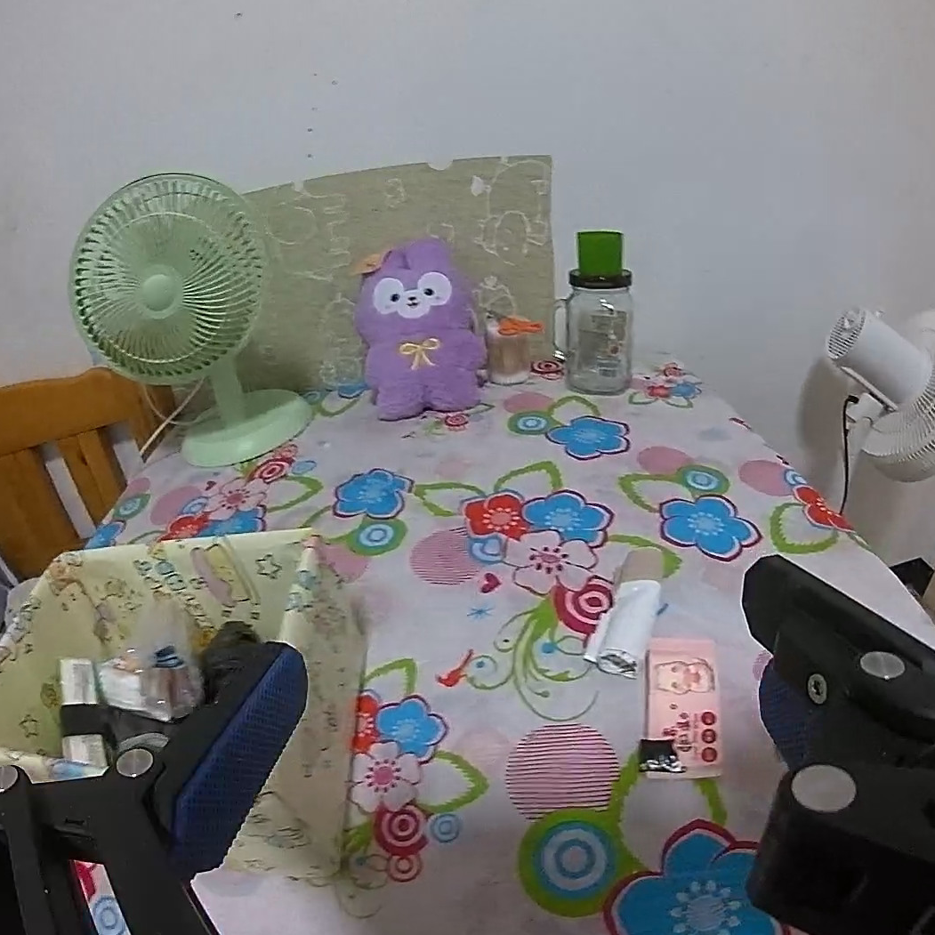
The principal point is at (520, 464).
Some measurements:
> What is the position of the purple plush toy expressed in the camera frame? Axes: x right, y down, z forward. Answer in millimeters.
(-129, -203, 579)
